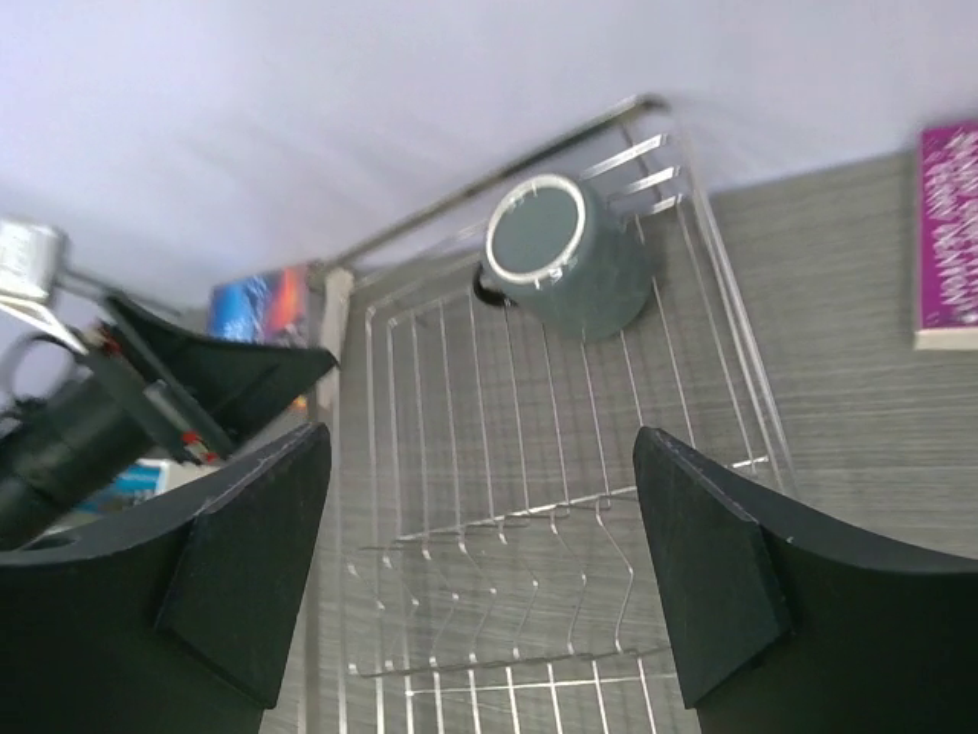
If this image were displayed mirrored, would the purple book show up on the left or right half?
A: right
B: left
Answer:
B
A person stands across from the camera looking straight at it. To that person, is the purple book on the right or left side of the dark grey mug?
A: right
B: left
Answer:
B
